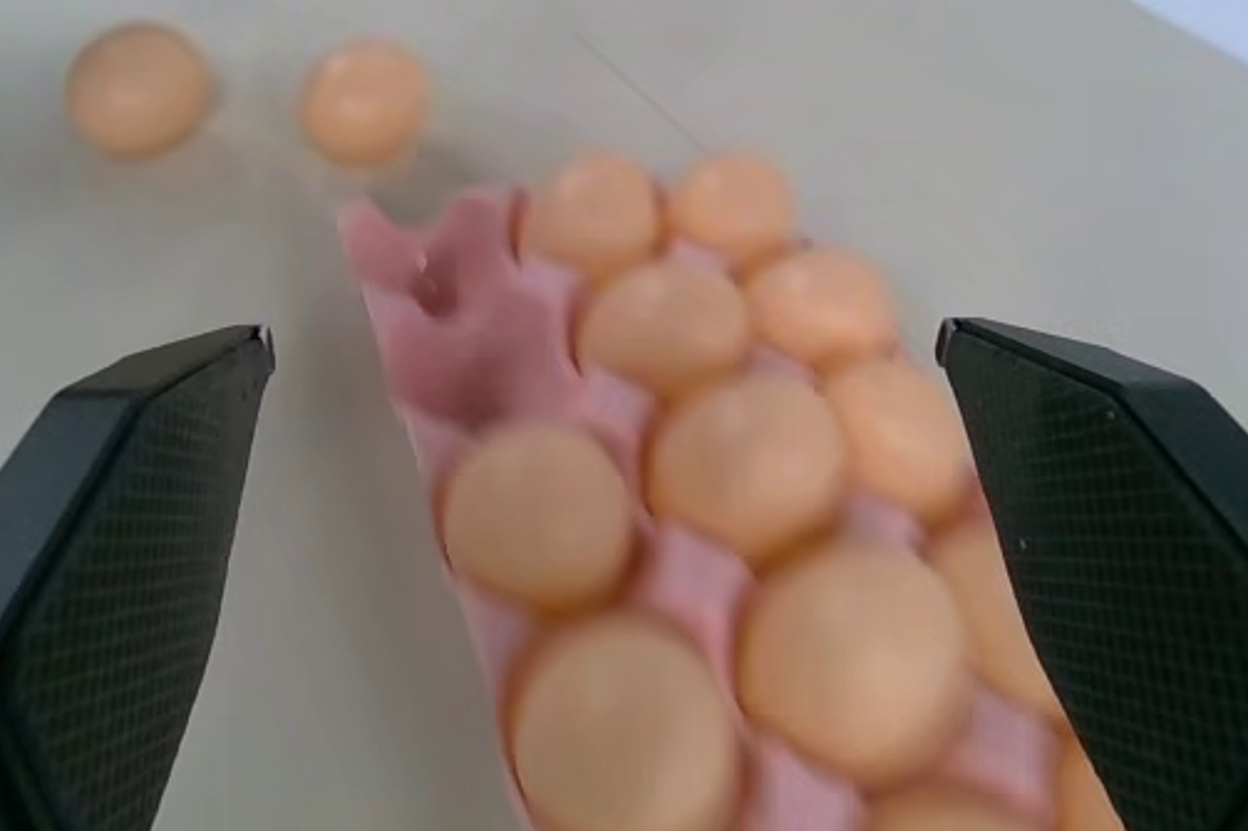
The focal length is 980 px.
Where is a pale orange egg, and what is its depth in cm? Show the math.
Pixel: (621, 725)
Opposite edges: (509, 740), (738, 740)
Span in the image = 738 − 509 = 229 px
True span ≈ 4.0 cm
Distance from the camera = focal length × true span / span in the image = 980 × 4.0 / 229 = 17.1 cm
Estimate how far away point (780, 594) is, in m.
0.193
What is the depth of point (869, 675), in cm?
17.9
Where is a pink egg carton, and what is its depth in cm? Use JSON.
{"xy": [472, 316], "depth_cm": 25.9}
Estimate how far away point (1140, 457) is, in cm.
7.0
